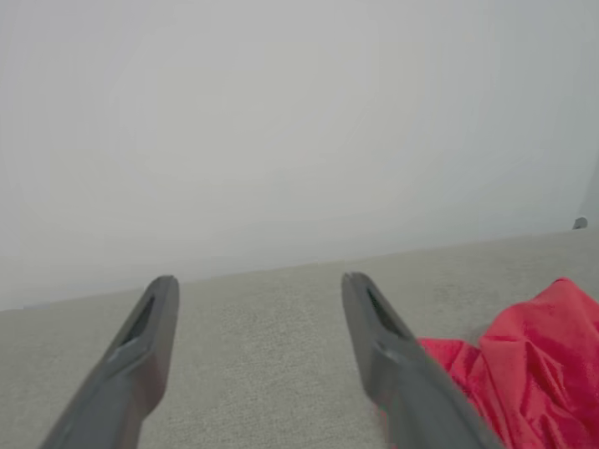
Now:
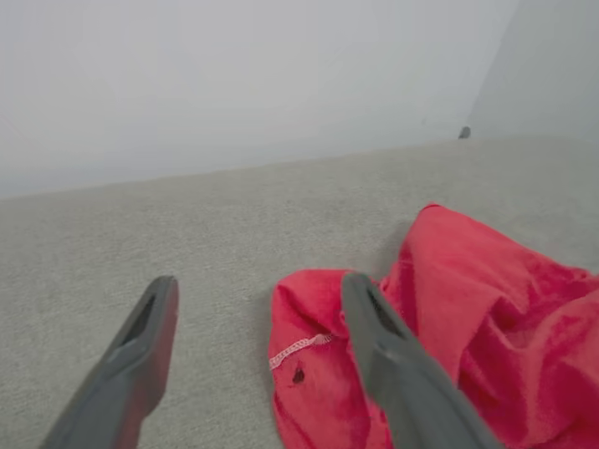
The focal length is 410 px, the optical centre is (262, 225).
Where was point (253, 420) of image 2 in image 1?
out of view
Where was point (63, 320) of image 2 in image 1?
[212, 376]
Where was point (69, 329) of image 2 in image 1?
[217, 384]
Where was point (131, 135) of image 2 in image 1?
[256, 232]
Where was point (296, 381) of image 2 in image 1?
hidden
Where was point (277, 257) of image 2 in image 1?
hidden
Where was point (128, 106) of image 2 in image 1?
[255, 208]
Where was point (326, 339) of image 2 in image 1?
hidden
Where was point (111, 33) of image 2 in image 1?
[245, 153]
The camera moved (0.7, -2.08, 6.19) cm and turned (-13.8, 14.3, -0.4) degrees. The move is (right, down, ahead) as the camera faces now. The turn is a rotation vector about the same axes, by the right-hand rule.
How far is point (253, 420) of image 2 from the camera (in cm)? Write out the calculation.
In image 1: out of view, so can't triangulate
Depth by eye: about 22.6 cm
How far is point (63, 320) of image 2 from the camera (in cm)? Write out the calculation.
In image 1: (212, 376)
Lens distortion: small
Without the rotation = (212, 376) rotated by (13.8, -14.3, 0.4) degrees = (108, 276)
Disparity in x = 108 - 63 = 45 px
Pixels from centre = 108 - 262 = -154 px
Depth = (focal length * move right - pixels from centre * move ahead) / disparity = (410 * 0.7 - (-154) * 6.19) / 45 = (287 - (-953.26)) / 45 = 1240.26 / 45 = 27.6 cm
